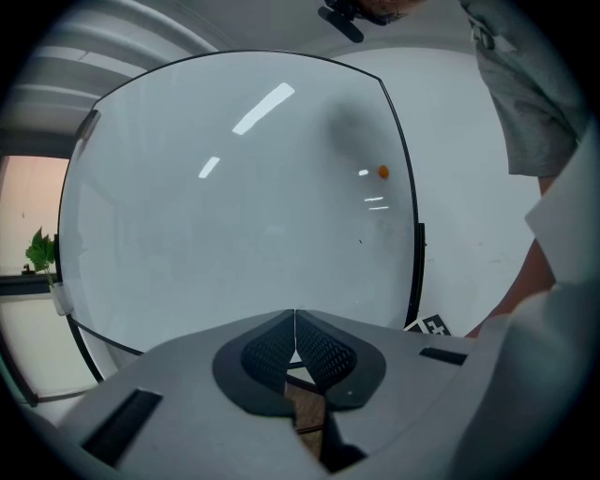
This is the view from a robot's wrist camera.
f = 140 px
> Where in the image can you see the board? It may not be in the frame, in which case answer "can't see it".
(x=234, y=206)
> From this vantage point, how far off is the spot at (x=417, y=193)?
31.8 centimetres
